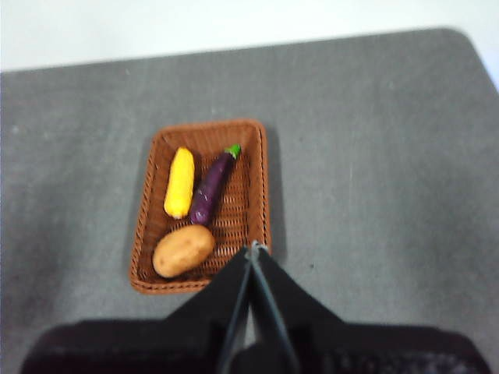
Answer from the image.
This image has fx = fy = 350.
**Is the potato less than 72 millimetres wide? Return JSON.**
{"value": true}

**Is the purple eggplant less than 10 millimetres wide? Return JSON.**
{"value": false}

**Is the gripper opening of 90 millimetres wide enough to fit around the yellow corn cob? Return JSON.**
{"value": true}

